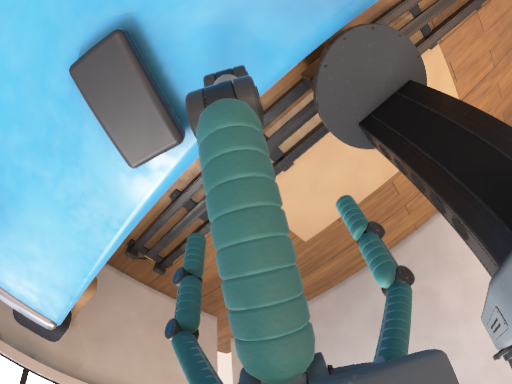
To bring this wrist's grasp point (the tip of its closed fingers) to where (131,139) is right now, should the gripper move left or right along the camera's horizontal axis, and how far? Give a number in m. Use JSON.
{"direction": "left", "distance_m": 0.123}

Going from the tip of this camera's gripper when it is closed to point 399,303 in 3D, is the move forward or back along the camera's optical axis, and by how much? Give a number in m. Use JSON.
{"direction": "back", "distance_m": 0.071}

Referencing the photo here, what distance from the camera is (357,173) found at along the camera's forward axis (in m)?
1.158

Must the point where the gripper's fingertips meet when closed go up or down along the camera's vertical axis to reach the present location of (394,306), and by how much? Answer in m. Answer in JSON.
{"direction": "down", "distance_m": 0.064}

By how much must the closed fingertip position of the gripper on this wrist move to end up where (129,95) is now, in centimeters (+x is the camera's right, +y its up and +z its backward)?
(-11.6, 8.1, -1.5)

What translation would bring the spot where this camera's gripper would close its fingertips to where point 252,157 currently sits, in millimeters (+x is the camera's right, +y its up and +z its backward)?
(-3, 2, 127)

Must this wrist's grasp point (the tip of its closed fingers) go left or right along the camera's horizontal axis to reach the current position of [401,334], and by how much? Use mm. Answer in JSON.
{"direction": "right", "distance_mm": 64}

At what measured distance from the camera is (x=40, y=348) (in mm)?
702

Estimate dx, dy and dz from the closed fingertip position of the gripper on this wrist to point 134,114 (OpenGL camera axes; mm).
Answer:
(-114, 66, -26)

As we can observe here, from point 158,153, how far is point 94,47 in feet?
0.400

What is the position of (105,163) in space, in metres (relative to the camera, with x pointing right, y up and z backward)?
(-0.175, 0.033, -0.251)

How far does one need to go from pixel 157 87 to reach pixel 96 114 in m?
0.066

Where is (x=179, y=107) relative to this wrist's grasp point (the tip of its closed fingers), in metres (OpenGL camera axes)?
(-0.078, 0.078, -0.052)

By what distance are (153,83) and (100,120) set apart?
64 mm

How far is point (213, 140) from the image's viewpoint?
0.164 ft

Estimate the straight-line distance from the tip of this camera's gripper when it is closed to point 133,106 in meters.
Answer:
0.137

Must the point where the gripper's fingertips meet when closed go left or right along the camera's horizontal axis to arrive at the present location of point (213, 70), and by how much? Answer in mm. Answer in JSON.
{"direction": "left", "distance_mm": 43}

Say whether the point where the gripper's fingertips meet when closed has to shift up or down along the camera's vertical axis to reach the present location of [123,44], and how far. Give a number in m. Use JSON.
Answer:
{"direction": "up", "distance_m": 0.121}

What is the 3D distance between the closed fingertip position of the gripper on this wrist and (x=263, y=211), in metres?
0.132

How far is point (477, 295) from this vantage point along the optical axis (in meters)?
0.913
